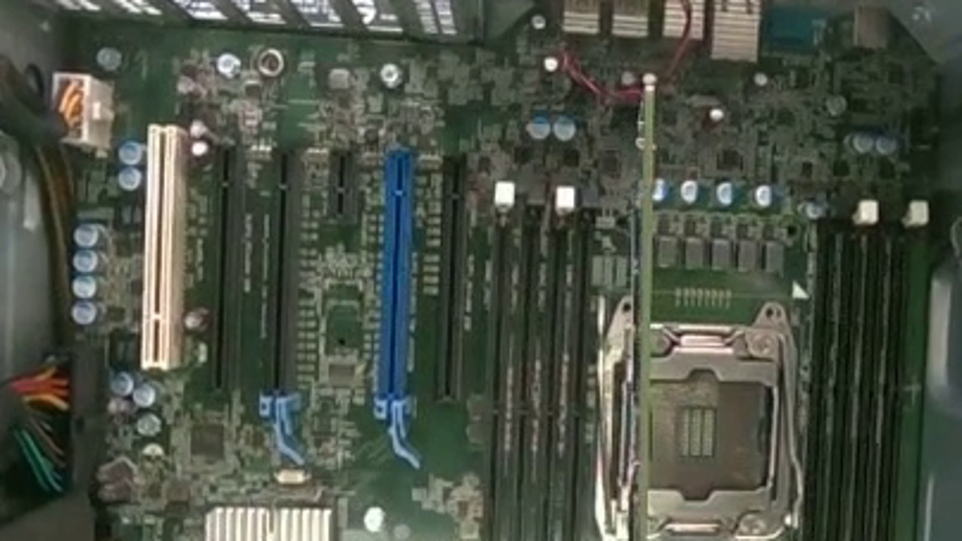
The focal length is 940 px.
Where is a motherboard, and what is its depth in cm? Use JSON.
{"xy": [467, 332], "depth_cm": 35.3}
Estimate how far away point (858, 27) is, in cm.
34.1
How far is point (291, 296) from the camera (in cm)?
34.3
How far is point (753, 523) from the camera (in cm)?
36.3
